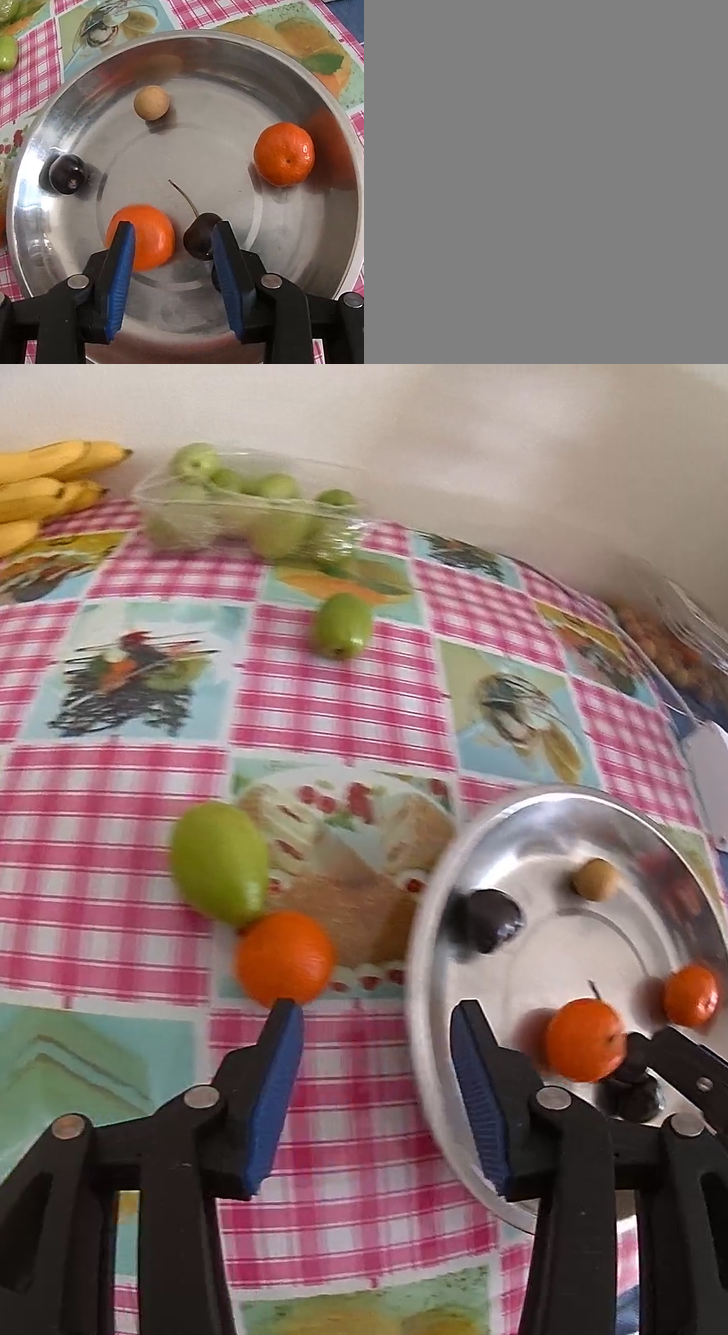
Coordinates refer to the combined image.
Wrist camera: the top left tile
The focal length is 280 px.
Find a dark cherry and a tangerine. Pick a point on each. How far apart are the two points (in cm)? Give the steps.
Dark cherry: pixel (200, 240), depth ≈ 14.9 cm
Tangerine: pixel (148, 245), depth ≈ 14.5 cm
Offset in the image plane ≈ 2.8 cm
Depth offset = 14.9 − 14.5 = 0.4 cm
Total distance = √(offset in the image plane² + depth offset²) = √(2.8² + 0.4²) = 2.8 cm
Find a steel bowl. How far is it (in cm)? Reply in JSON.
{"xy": [332, 245], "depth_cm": 13.3}
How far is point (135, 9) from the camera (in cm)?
25.3
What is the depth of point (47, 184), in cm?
19.9
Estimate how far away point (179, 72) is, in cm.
20.2
